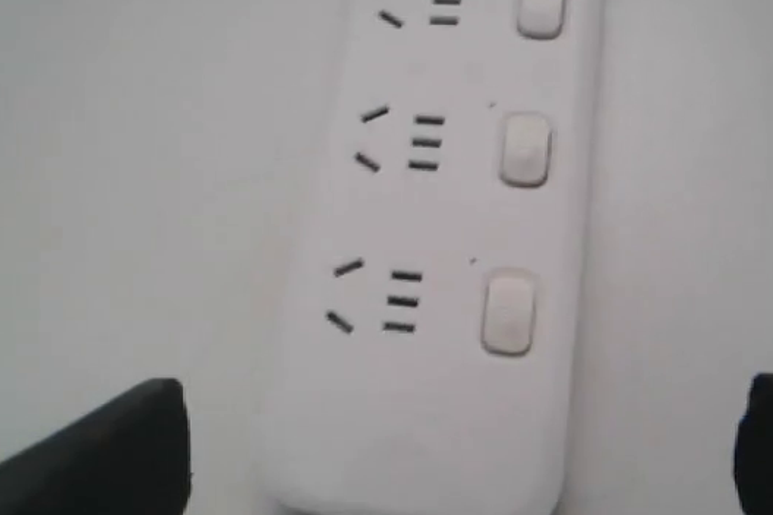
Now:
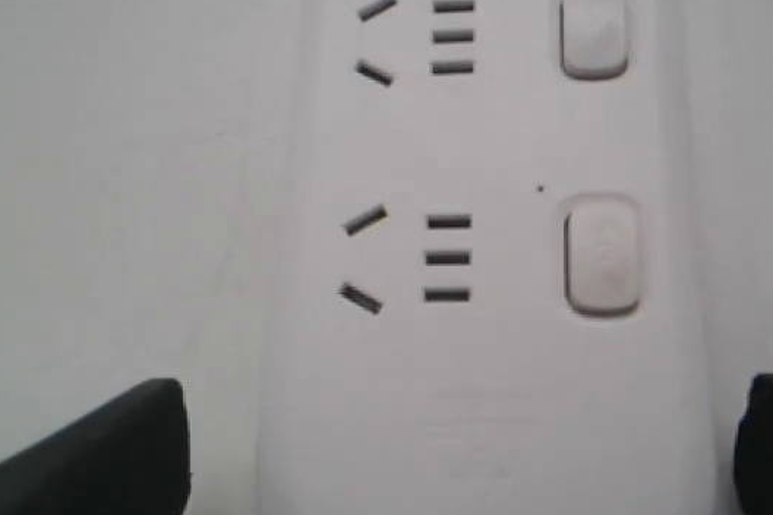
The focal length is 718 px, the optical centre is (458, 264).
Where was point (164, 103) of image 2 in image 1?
[216, 149]
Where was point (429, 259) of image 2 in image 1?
[390, 300]
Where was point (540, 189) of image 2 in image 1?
[473, 261]
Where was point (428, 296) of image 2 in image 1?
[386, 326]
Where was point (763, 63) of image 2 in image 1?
[665, 172]
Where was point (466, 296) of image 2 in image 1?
[412, 329]
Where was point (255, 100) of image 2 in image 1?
[284, 155]
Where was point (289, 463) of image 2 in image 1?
[278, 430]
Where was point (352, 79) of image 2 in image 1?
[352, 163]
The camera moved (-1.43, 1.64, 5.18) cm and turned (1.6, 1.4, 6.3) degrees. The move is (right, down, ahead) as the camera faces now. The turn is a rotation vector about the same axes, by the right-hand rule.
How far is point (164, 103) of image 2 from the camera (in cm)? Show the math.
Same point in image 1: (216, 149)
Lens distortion: small
With the camera's turn undone = (216, 149) rotated by (-1.6, -1.4, -6.3) degrees = (187, 197)
Parallax in y = 197 - 103 = 94 px
Pixels from centre = 197 - 264 = -67 px
Depth = (focal length * move down - pixels from centre * move ahead) / parallax = (718 * 1.64 - (-67) * 5.18) / 94 = (1177.52 - (-347.06)) / 94 = 1524.58 / 94 = 16.2 cm
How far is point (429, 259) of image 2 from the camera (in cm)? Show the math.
Same point in image 1: (390, 300)
Lens distortion: small
With the camera's turn undone = (390, 300) rotated by (-1.6, -1.4, -6.3) degrees = (378, 328)
Parallax in y = 328 - 259 = 69 px
Pixels from centre = 328 - 264 = 64 px
Depth = (focal length * move down - pixels from centre * move ahead) / parallax = (718 * 1.64 - 64 * 5.18) / 69 = (1177.52 - 331.52) / 69 = 846 / 69 = 12.3 cm
